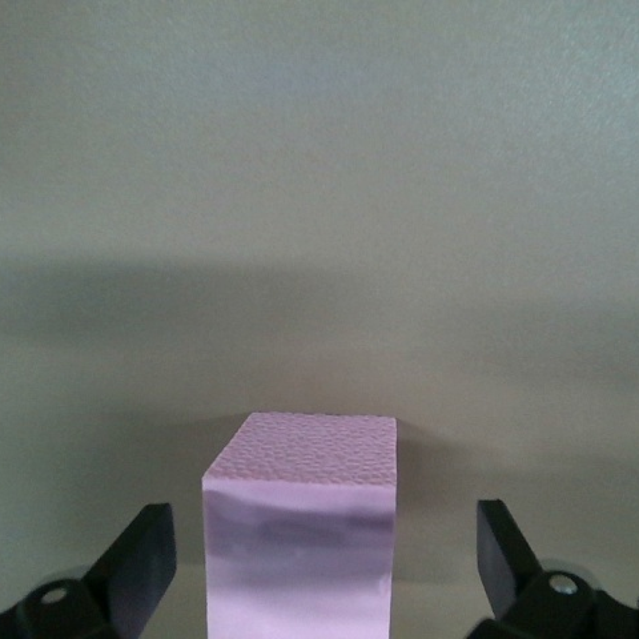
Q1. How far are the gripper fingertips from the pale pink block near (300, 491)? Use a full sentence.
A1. The pale pink block near (300, 491) sits 2.0 cm from the gripper's fingertips.

